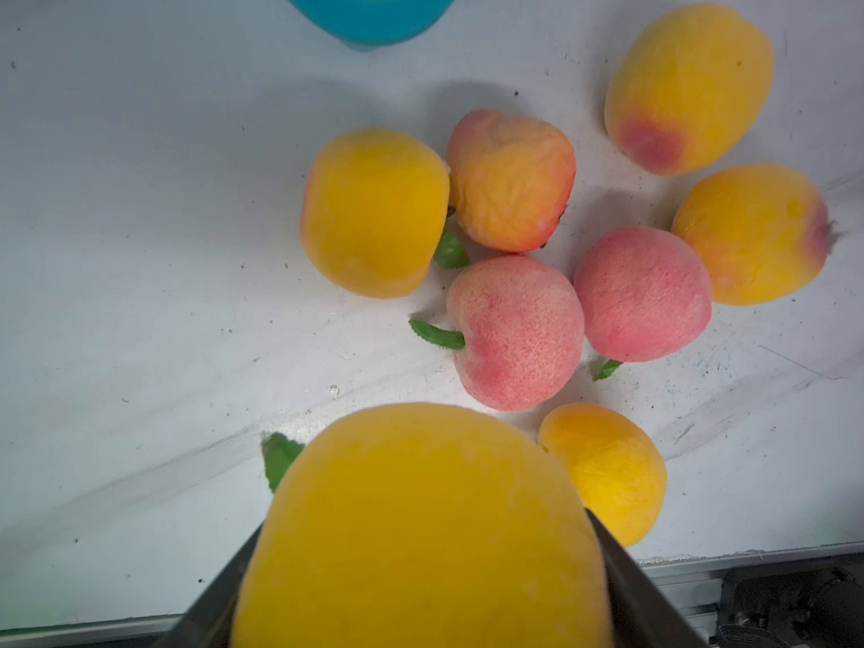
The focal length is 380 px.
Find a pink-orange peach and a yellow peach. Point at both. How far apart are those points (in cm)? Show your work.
Pink-orange peach: at (640, 275), depth ≈ 20.5 cm
Yellow peach: at (689, 89), depth ≈ 19.1 cm
Offset in the image plane ≈ 8.8 cm
Depth offset = 20.5 - 19.1 = 1.4 cm
Distance = sqrt(offset in the image plane^2 + depth offset^2) = sqrt(8.8^2 + 1.4^2) = 8.9 cm
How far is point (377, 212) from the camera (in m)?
0.16
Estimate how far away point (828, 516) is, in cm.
33.5
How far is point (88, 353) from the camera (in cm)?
21.5
